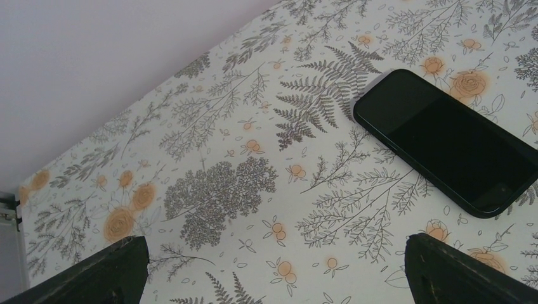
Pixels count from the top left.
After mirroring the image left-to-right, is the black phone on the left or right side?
left
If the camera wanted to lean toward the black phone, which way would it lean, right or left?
right
